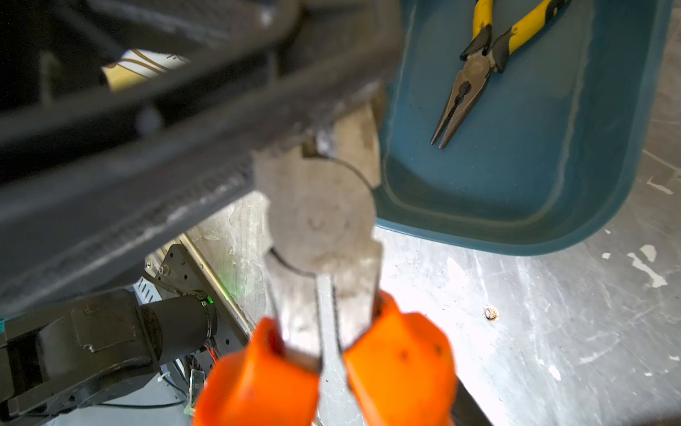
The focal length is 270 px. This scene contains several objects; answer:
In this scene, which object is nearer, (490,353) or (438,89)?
(490,353)

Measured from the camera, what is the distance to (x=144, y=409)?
39.8 centimetres

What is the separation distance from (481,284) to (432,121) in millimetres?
130

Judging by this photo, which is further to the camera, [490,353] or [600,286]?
[490,353]

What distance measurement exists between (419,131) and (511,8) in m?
0.105

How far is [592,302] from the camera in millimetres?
171

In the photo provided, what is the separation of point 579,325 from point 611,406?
4.8 centimetres

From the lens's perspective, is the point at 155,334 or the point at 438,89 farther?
the point at 155,334

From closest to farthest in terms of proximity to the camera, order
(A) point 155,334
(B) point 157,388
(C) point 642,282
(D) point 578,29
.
(C) point 642,282 → (D) point 578,29 → (A) point 155,334 → (B) point 157,388

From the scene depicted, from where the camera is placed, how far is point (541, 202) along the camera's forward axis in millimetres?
185

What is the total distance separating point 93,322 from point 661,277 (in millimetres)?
401

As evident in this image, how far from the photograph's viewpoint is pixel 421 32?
0.764ft

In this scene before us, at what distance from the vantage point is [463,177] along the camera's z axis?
0.211m

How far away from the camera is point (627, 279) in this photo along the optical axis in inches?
6.44

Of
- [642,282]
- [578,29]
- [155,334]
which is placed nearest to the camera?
[642,282]

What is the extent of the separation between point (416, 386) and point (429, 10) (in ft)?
0.889

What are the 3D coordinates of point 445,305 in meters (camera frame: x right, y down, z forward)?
(0.087, 0.070, 0.214)

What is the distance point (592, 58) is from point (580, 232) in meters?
0.128

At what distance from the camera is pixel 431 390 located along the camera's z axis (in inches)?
2.39

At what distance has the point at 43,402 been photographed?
194 mm

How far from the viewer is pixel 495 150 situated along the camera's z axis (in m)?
0.201

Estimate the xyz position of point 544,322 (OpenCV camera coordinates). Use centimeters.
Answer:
(14.5, 7.2, 18.3)

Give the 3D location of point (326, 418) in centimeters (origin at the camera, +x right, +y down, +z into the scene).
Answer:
(-1.3, 18.7, 26.0)
